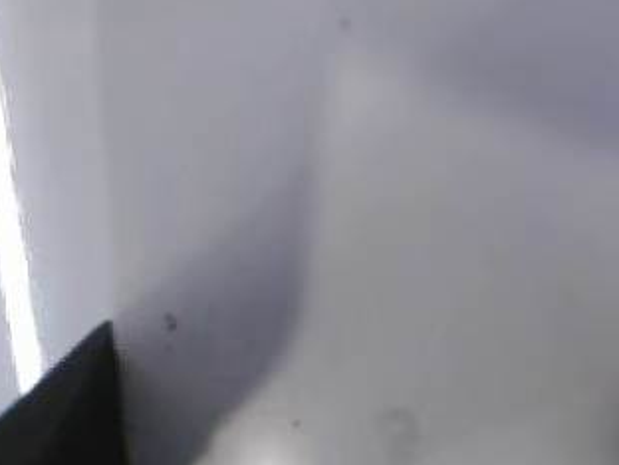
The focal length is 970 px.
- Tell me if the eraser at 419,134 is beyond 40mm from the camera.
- Yes.
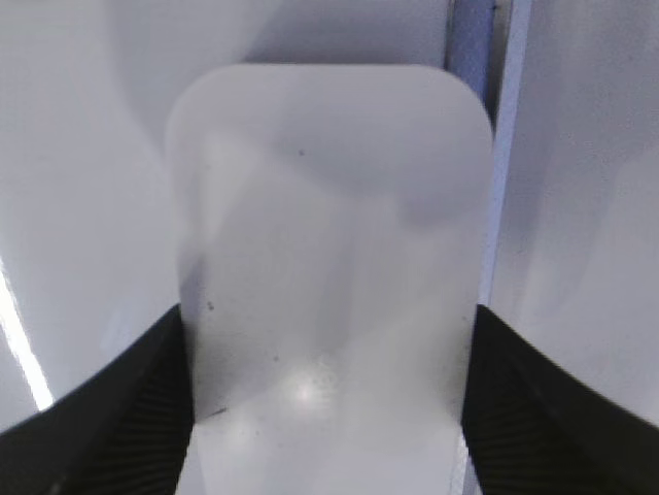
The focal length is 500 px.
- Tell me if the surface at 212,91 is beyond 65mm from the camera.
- Yes.
